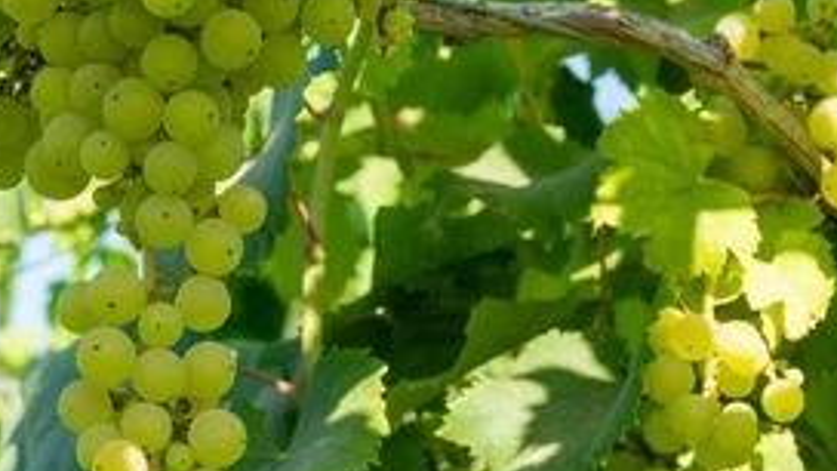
How wide is the grape stem near [626, 35], for grasping purposes in mm?

10

From where this photo was taken, how far away is the large grape bunch near [60, 50] in mm?

769

How far into the scene is the grape stem near [626, 35], counting from the camera in mm?

916

